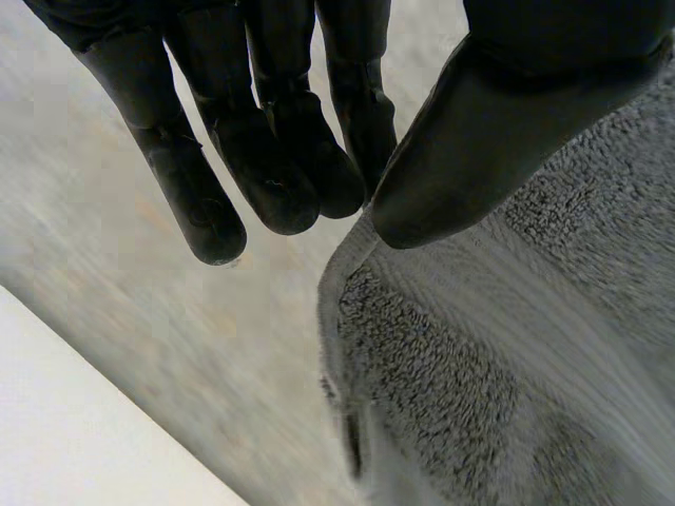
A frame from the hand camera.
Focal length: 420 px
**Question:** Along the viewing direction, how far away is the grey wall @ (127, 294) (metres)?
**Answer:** 0.624 metres.

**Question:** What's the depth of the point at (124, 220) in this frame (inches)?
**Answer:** 25.0 inches.

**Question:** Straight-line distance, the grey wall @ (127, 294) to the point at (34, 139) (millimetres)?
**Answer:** 281 millimetres.

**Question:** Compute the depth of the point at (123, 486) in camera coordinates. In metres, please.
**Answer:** 0.528 metres.

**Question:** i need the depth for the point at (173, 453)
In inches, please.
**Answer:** 23.4 inches.

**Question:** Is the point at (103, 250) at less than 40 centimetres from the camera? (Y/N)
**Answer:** N.

